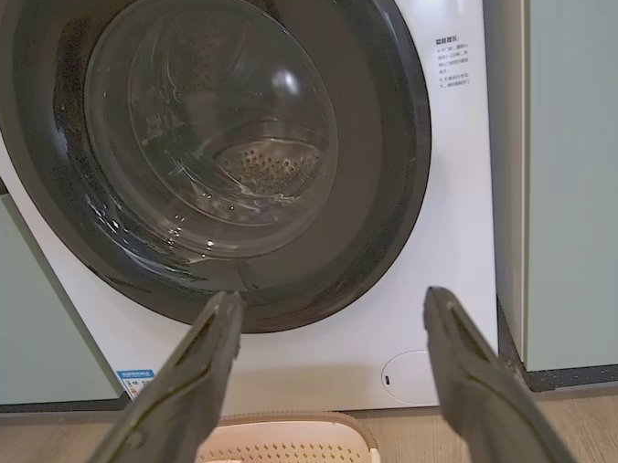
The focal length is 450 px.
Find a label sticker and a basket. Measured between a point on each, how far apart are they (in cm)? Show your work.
Label sticker: pixel (452, 59), depth ≈ 43.4 cm
Basket: pixel (306, 452), depth ≈ 55.7 cm
Offset in the image plane ≈ 46.8 cm
Depth offset = 55.7 − 43.4 = 12.3 cm
Total distance = √(offset in the image plane² + depth offset²) = √(46.8² + 12.3²) = 48.4 cm
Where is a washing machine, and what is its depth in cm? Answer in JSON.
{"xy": [208, 55], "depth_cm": 47.3}
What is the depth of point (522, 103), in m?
0.453
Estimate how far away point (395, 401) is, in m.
0.677
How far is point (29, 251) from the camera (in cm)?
62.0
